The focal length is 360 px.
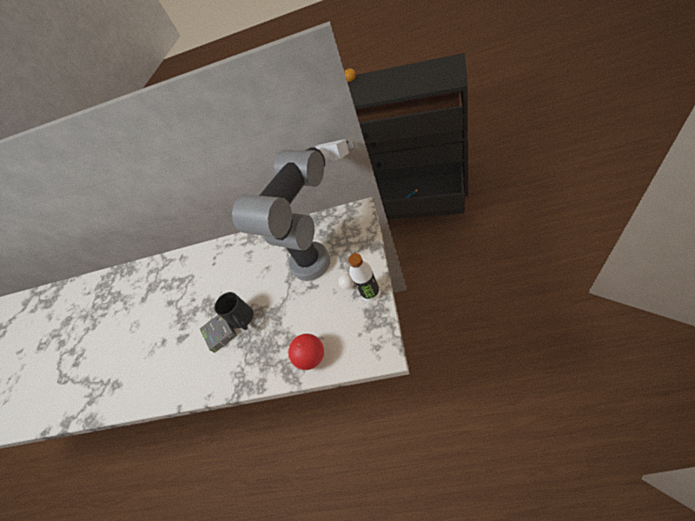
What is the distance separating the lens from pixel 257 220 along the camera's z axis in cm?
73.1

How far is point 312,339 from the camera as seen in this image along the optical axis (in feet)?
2.621

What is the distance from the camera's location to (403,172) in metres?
2.007

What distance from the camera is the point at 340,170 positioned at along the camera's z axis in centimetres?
116.2

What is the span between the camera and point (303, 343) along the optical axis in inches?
31.04

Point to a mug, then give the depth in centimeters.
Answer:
(237, 313), 89.9 centimeters

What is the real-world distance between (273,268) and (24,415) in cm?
78.3

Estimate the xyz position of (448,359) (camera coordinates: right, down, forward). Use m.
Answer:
(0.447, 0.436, 1.588)

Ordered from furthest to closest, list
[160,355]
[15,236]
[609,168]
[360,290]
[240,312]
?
[609,168]
[15,236]
[160,355]
[240,312]
[360,290]

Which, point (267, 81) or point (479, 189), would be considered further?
point (479, 189)

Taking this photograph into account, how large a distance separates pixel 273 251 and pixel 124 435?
148.7cm

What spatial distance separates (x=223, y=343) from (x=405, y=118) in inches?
46.50

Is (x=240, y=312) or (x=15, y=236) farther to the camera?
(x=15, y=236)

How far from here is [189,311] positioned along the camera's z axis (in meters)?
1.026

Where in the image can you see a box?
(217, 333)

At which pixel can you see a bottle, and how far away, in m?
(363, 278), 0.796 m

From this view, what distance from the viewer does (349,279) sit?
89.5cm

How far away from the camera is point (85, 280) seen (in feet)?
4.033

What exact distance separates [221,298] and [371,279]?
15.58 inches

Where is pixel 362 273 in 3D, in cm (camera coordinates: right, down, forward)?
(3.3, 2.8, 78.8)
